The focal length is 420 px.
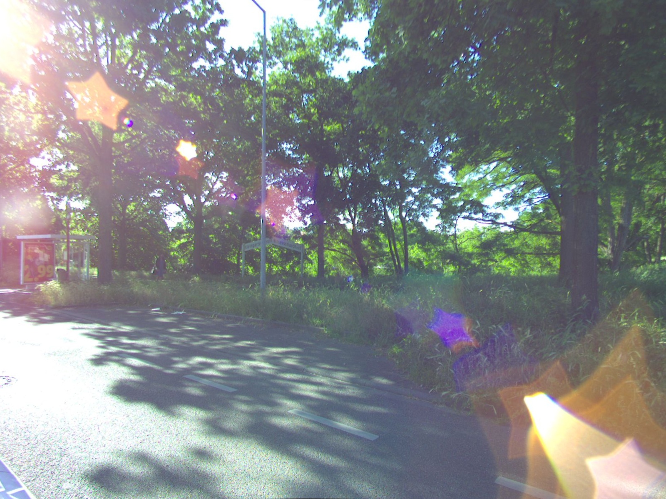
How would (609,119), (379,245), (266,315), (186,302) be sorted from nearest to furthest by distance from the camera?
(609,119) < (266,315) < (186,302) < (379,245)

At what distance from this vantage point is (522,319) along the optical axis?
5.87 m

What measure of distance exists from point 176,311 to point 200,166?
665cm

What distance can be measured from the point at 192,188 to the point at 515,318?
2081 cm

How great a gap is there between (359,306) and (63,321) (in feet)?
24.5

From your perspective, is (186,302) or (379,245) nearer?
(186,302)

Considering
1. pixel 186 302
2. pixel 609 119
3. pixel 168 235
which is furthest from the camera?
pixel 168 235

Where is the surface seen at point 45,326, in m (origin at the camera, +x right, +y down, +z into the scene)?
(-6.62, 1.73, 9.23)

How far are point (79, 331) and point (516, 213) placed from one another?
22931 mm

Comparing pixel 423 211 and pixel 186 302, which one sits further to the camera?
pixel 423 211

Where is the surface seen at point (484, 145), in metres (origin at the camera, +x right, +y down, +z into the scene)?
(3.02, -2.01, 8.46)

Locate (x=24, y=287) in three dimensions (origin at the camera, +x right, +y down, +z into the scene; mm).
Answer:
(-15039, 1833, 19514)

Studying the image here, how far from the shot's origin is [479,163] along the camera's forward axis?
10979 mm

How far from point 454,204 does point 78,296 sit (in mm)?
18114

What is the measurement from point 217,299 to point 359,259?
15.8m

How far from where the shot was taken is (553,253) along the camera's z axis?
24.8m

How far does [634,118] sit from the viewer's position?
4651 millimetres

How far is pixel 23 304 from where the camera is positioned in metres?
13.6

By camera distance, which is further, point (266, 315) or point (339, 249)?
point (339, 249)

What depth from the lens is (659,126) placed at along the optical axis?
6.92 m

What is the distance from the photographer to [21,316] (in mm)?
10786

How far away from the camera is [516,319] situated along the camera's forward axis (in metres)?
5.65

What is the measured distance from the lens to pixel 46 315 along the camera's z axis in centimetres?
1101
